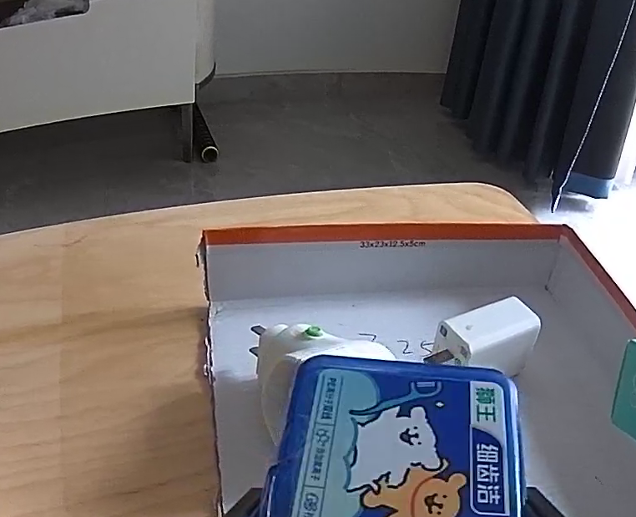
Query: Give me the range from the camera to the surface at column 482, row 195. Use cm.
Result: 50.0 cm.
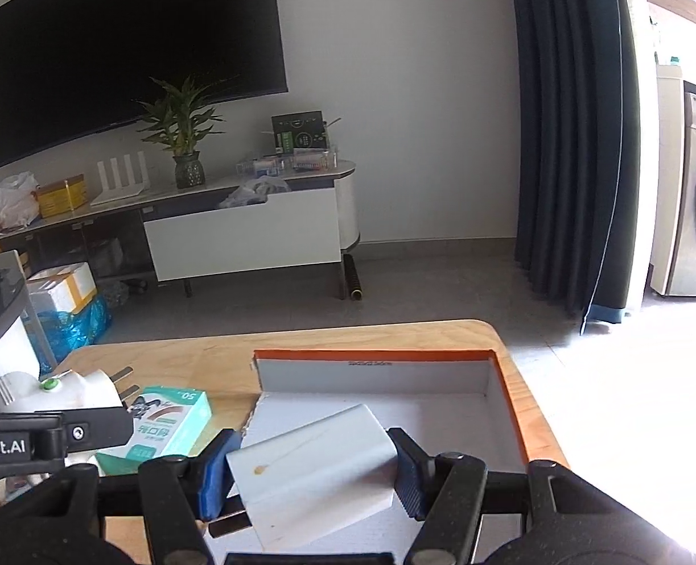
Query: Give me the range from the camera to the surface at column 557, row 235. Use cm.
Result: 125.7 cm.
